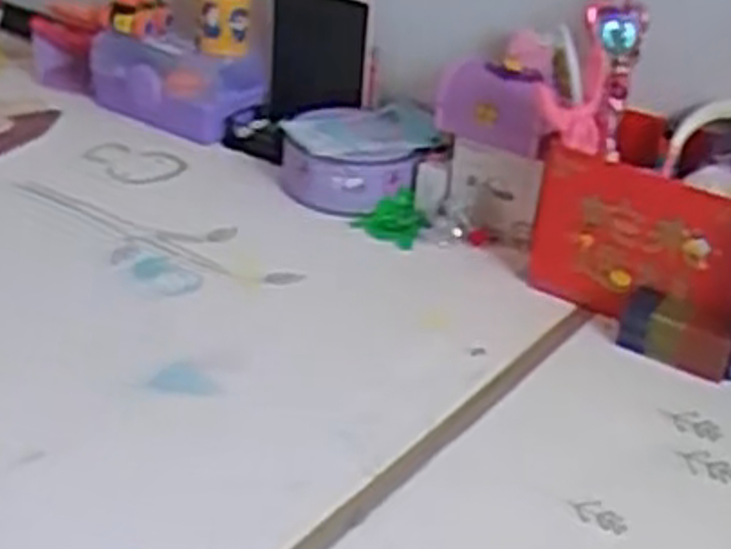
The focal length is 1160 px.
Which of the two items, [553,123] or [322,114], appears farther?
[322,114]

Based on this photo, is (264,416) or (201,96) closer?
(264,416)

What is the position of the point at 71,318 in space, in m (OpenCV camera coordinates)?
(-0.343, 0.051, 1.373)

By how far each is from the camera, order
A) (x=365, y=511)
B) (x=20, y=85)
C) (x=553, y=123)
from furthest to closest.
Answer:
(x=20, y=85)
(x=553, y=123)
(x=365, y=511)

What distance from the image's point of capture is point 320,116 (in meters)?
1.579

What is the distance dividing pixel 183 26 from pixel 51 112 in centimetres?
23.6

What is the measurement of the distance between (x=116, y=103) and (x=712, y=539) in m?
1.158

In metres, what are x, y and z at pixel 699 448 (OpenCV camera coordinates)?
(0.354, 0.185, 1.221)

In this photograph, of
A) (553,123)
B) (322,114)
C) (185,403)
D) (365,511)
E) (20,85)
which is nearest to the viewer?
(365,511)

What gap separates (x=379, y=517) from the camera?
3.505ft

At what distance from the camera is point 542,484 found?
3.756 ft

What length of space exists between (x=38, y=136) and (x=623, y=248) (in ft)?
2.828

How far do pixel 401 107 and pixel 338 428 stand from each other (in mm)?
630

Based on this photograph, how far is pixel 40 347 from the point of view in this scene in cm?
137.3

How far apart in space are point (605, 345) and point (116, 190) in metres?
0.689

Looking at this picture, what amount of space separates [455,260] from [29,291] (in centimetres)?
52.9

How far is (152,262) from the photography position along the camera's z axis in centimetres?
143.1

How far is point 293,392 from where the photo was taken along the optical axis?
1.219m

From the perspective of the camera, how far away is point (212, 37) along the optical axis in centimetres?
177.2

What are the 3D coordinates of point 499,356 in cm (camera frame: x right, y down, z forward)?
(15.6, 9.6, 135.3)

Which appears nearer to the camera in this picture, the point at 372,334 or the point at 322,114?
the point at 372,334

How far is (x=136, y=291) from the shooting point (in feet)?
4.637

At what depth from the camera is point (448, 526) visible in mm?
1073
